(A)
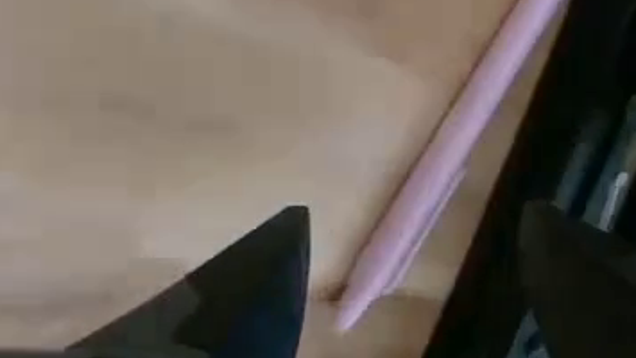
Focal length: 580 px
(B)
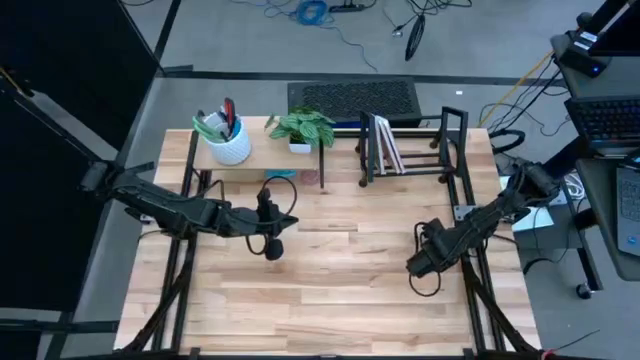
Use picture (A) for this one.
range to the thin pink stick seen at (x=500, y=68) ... 13.8 cm
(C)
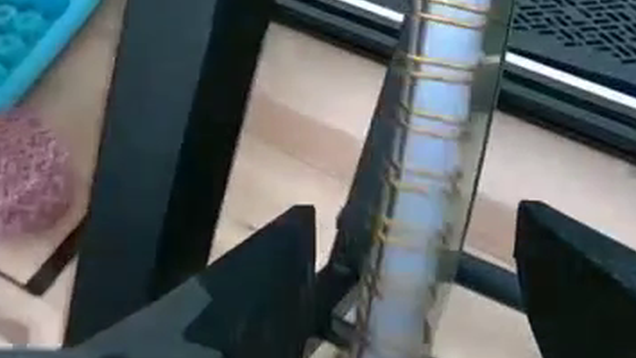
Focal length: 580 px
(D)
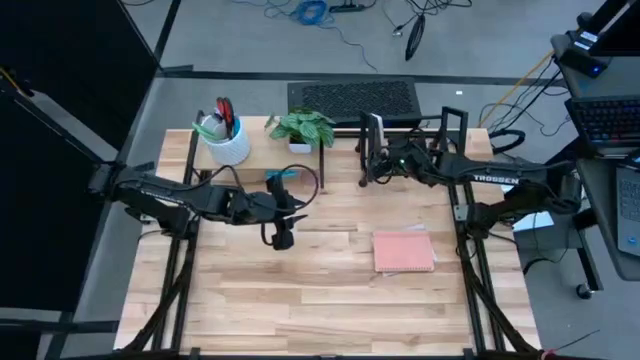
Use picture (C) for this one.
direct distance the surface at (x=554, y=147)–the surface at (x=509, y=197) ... 4.0 cm
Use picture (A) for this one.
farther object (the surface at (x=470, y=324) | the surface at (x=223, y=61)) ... the surface at (x=470, y=324)
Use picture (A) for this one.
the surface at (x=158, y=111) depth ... 11.8 cm
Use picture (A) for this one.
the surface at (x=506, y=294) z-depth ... 15.2 cm
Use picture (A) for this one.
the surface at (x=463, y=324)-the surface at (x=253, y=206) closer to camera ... the surface at (x=253, y=206)
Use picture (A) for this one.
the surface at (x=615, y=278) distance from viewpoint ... 7.3 cm
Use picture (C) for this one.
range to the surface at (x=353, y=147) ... 31.8 cm
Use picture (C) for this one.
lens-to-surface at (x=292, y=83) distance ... 34.5 cm
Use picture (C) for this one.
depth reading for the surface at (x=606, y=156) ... 29.6 cm
